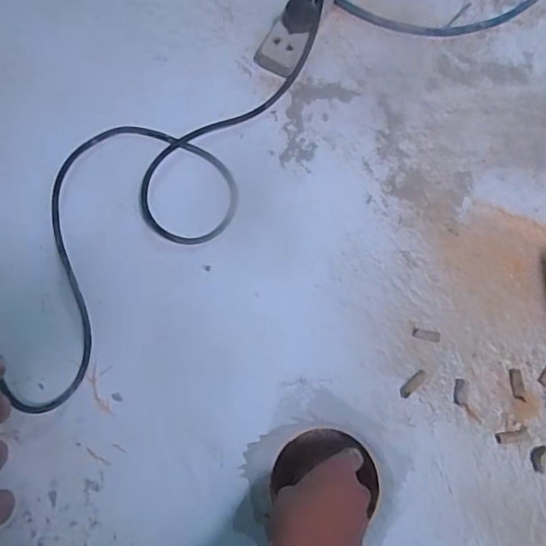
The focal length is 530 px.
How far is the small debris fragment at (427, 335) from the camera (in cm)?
51.8
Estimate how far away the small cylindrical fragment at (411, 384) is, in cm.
51.0
